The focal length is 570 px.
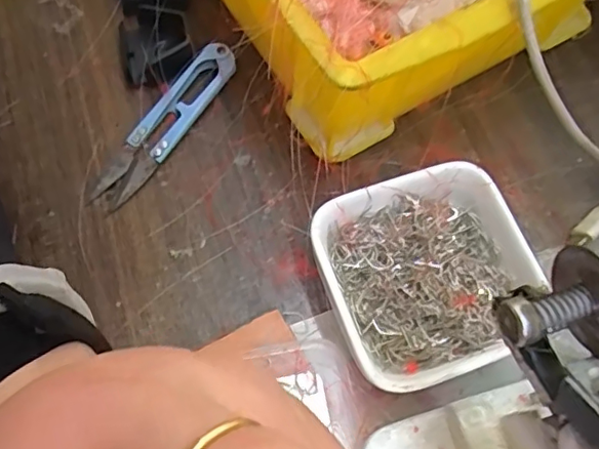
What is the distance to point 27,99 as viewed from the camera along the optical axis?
28.4cm

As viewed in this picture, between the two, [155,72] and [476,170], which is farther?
[155,72]

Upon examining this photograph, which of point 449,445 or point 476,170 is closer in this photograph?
point 449,445

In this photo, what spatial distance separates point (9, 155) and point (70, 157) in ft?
0.096

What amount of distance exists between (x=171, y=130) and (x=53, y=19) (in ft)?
0.334

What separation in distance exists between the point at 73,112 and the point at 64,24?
0.057 metres

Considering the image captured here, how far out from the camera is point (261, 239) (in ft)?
0.860

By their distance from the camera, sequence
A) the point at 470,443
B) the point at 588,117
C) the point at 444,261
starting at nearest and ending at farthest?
the point at 470,443 < the point at 444,261 < the point at 588,117

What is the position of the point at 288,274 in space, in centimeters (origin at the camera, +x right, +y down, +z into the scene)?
(-0.5, 2.2, 25.6)

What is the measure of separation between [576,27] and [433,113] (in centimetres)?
9.5

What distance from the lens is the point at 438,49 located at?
21.6 centimetres

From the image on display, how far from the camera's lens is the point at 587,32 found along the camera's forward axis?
0.310 metres

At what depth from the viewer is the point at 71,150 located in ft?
0.906

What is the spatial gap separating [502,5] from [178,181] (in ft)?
0.520

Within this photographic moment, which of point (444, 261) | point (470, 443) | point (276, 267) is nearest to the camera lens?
point (470, 443)

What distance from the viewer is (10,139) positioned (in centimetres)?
27.7

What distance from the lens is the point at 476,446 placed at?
20.3 centimetres

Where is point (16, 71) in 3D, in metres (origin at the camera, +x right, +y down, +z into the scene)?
(-0.147, -0.080, 0.293)

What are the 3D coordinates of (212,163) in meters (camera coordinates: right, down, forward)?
(-0.042, -0.030, 0.277)

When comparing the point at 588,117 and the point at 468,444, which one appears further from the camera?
the point at 588,117

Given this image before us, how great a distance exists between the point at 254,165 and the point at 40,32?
14.1cm

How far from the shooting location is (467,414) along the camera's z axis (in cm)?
20.7

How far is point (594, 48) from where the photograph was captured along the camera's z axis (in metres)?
0.310
